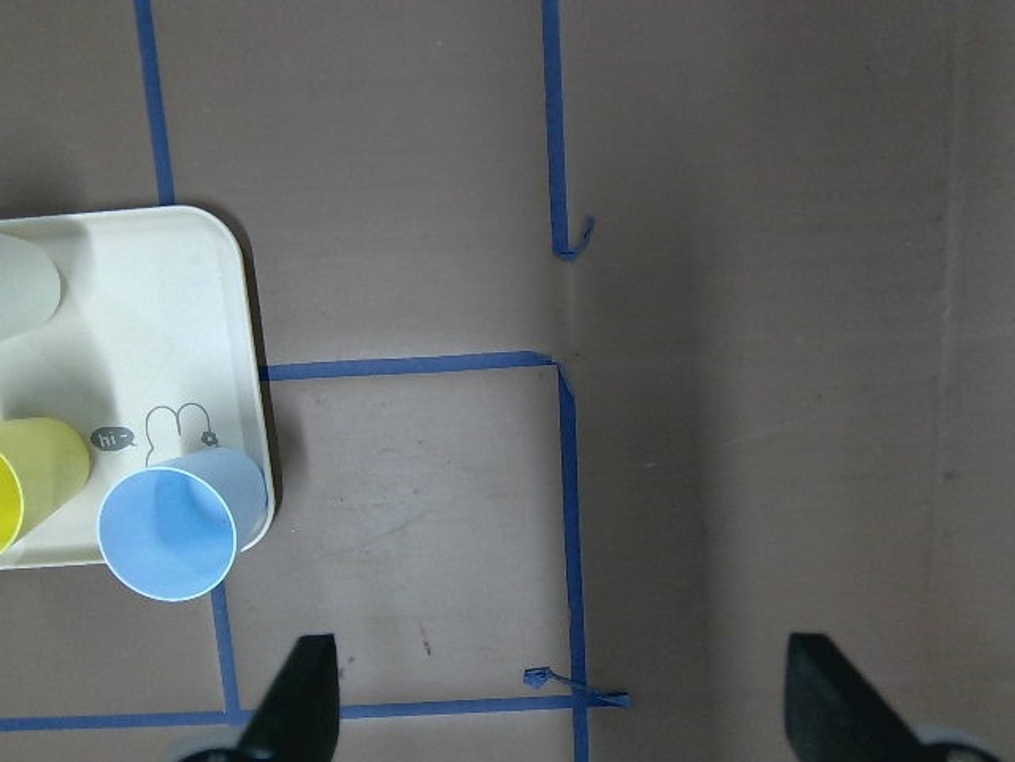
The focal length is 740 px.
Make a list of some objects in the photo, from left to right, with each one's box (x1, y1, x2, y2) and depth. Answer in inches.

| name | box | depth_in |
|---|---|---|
| white tray | [0, 206, 274, 568] | 18.4 |
| yellow cup | [0, 418, 90, 552] | 16.7 |
| white cup | [0, 235, 60, 341] | 16.6 |
| light blue cup | [97, 448, 268, 602] | 17.8 |

